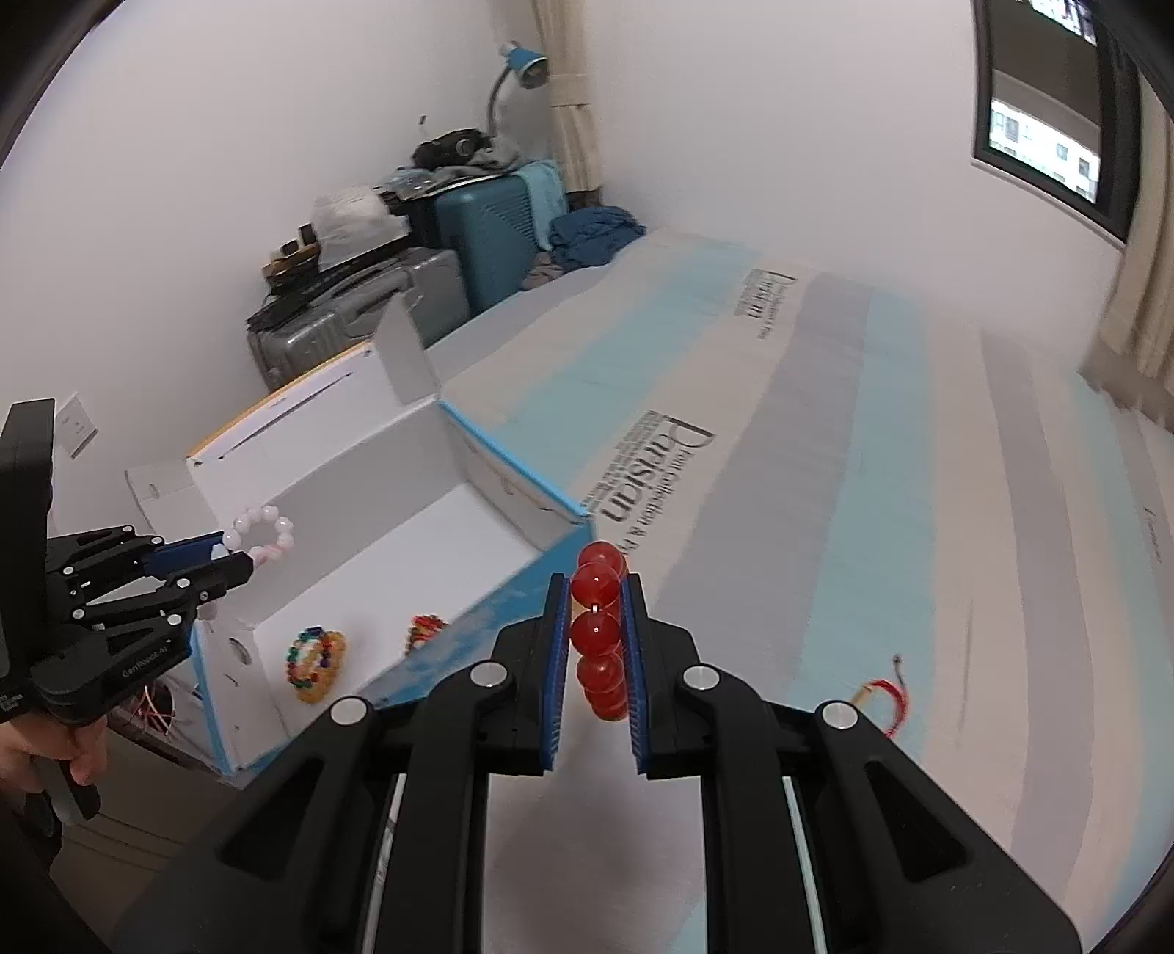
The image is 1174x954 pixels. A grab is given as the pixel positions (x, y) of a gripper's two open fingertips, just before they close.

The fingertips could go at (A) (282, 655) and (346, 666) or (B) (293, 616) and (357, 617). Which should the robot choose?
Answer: A

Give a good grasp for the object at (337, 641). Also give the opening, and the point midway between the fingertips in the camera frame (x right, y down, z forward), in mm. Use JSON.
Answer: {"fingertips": [[283, 661], [347, 655]], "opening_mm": 81, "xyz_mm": [-281, 179, 356]}

